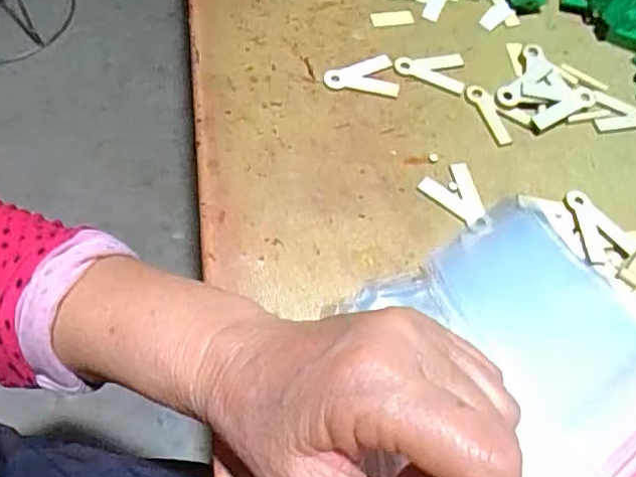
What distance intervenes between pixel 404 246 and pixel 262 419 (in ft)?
0.47

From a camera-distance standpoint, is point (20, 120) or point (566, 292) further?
point (20, 120)

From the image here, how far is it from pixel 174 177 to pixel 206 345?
93.9 centimetres

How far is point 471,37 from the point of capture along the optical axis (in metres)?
0.39

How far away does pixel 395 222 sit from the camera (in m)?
0.32

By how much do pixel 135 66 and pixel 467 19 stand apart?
0.98 meters

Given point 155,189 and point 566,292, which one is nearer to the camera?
point 566,292

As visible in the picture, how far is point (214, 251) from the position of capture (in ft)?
0.98

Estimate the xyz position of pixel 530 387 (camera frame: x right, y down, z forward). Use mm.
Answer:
(100, 70, 273)

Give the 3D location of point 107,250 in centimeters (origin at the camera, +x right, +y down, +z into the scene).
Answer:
(-10.0, 0.6, 27.7)

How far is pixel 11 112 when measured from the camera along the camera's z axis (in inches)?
43.65

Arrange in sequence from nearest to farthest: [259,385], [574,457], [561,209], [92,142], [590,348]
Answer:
[259,385] → [574,457] → [590,348] → [561,209] → [92,142]

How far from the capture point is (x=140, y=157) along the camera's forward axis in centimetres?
112.7

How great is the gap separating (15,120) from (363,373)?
44.77 inches

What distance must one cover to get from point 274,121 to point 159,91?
37.77 inches

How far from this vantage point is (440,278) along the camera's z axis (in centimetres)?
29.0

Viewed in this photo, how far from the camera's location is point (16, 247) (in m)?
0.28

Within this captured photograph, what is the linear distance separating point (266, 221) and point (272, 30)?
0.14 meters

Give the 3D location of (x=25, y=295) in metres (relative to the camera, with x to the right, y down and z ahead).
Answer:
(-0.130, 0.025, 0.259)

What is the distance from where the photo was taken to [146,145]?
3.711 ft

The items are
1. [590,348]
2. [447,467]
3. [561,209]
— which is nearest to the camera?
[447,467]

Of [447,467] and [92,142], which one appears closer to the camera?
[447,467]

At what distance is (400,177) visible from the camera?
333 millimetres
